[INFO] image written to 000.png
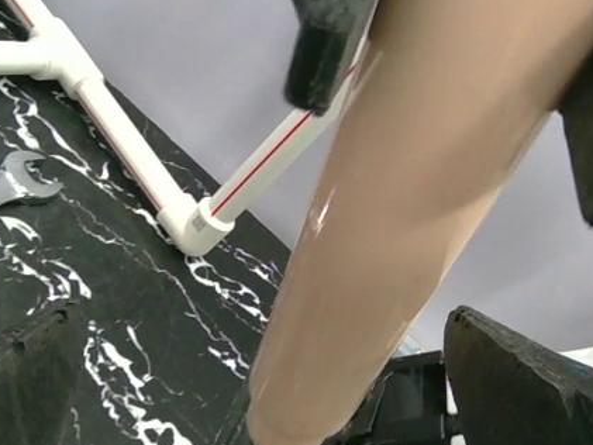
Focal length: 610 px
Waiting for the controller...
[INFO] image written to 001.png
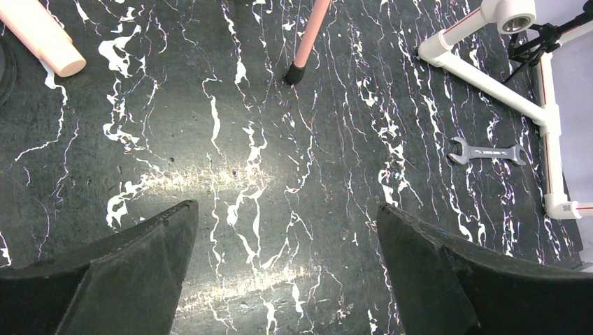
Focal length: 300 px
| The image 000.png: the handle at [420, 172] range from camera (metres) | 0.103 |
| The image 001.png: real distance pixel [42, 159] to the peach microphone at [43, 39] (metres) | 0.099 |
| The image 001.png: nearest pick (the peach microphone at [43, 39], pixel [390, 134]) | peach microphone at [43, 39] |
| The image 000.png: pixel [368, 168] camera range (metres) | 0.108 |
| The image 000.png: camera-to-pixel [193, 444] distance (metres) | 0.393 |
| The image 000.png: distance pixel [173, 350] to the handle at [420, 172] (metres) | 0.361 |
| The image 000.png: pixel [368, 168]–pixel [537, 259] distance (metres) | 0.538 |
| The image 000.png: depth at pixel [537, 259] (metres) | 0.596 |
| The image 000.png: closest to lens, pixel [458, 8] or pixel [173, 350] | pixel [458, 8] |
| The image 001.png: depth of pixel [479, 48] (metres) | 0.592 |
